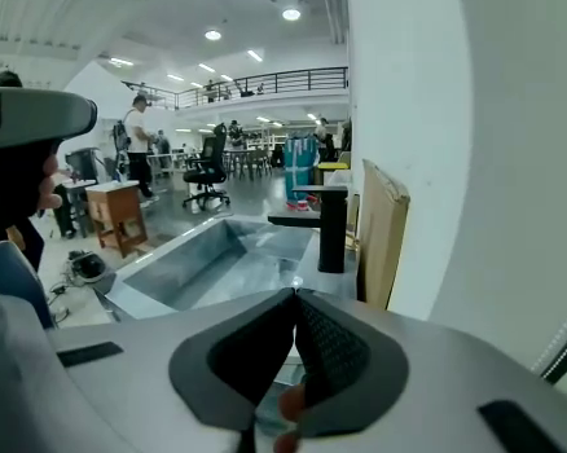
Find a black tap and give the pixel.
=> (329, 223)
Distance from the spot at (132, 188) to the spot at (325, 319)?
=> 243.4 centimetres
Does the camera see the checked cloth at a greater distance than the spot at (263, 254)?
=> I can't tell, because I don't see any checked cloth.
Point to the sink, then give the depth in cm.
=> (207, 259), 62.6 centimetres
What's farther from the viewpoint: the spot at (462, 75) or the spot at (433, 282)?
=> The spot at (433, 282)
